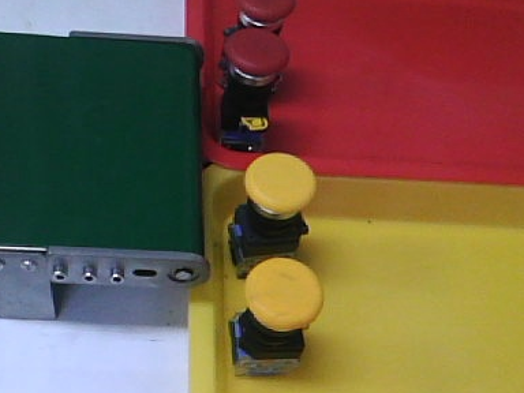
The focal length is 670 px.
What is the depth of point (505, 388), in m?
0.381
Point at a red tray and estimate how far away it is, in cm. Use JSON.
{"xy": [472, 83], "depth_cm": 50.4}
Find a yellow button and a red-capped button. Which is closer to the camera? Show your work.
Yellow button: at (284, 291), depth ≈ 31.7 cm
Red-capped button: at (257, 52), depth ≈ 39.4 cm
Compare the depths: 31.7 < 39.4
Answer: yellow button
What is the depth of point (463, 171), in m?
0.423
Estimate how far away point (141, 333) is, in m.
0.386
